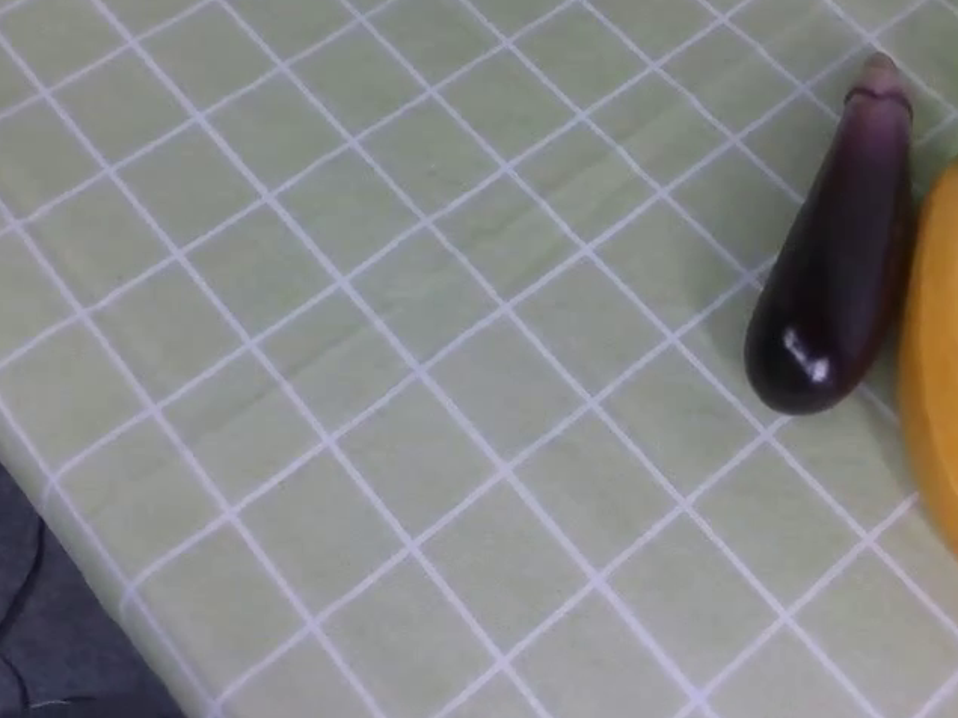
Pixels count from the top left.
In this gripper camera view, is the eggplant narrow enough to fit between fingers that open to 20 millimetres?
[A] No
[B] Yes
[A] No
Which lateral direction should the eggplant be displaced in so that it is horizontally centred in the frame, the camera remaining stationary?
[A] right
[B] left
[B] left
